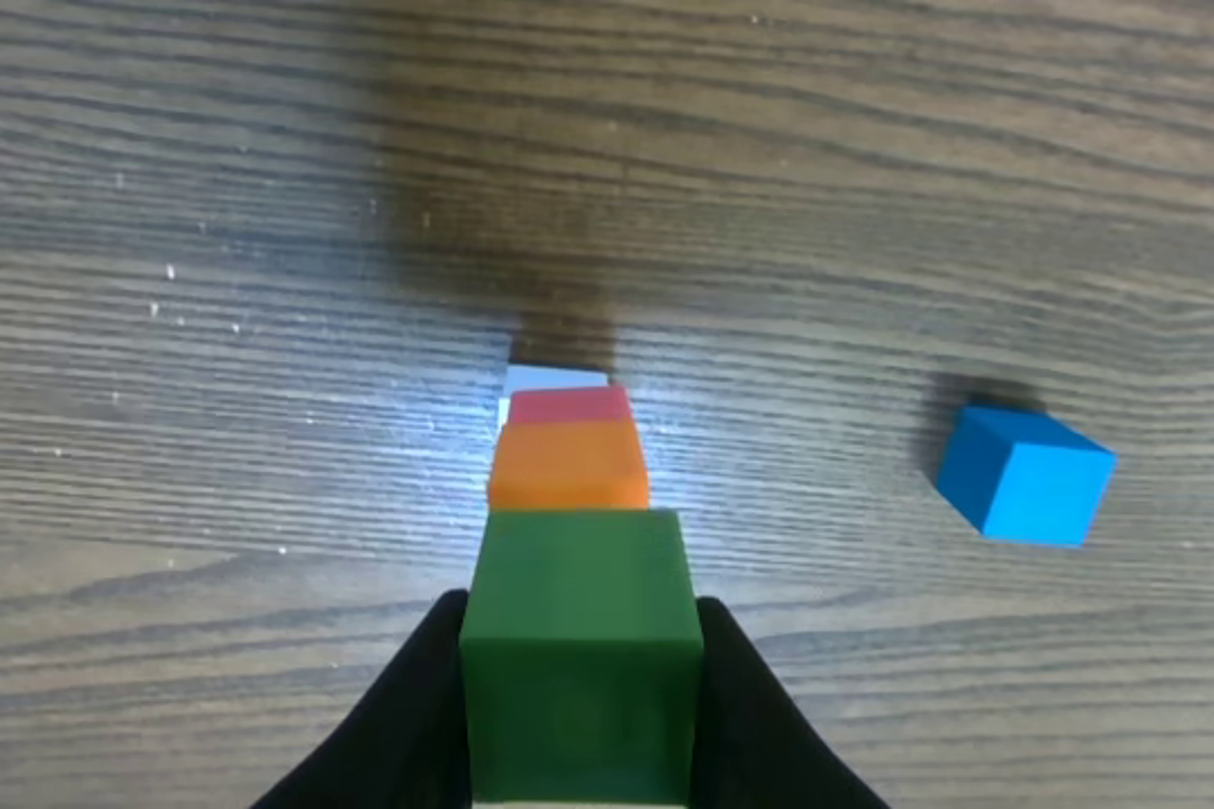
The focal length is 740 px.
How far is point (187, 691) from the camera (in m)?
0.225
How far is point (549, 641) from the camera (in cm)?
8.2
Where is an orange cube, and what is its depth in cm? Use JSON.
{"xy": [569, 470], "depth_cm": 12.5}
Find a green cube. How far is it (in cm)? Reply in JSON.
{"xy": [581, 655], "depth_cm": 8.2}
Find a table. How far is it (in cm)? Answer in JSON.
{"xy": [129, 270], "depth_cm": 18.0}
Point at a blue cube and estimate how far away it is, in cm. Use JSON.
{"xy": [1024, 475], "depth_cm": 17.5}
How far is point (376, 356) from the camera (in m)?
0.189
